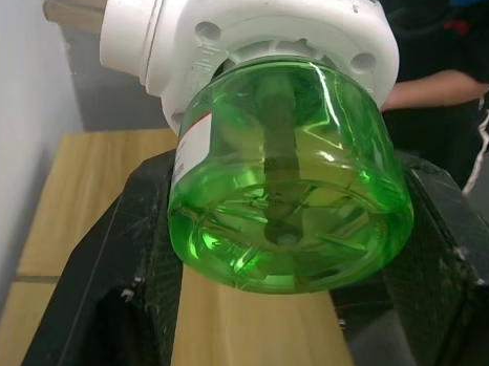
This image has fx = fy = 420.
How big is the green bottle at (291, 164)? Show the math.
Real span: about 4.4 cm
Opposite edges: (291, 59), (291, 293)
Apparent span = 293 - 59 = 234 px
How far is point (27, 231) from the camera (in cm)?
41.6
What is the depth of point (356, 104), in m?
0.073
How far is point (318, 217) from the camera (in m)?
0.067
